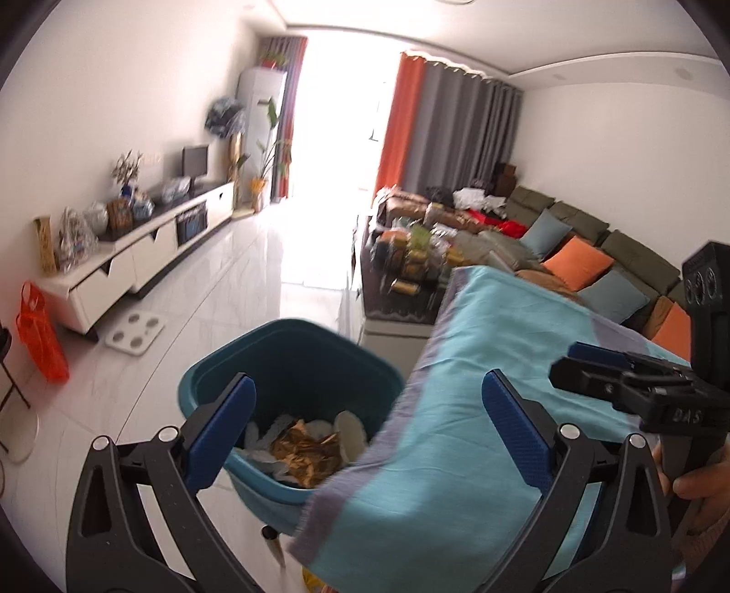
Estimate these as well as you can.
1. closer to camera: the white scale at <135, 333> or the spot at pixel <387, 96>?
white scale at <135, 333>
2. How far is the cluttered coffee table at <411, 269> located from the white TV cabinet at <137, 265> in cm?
146
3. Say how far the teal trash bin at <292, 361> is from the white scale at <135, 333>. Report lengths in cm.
123
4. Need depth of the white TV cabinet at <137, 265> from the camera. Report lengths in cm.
116
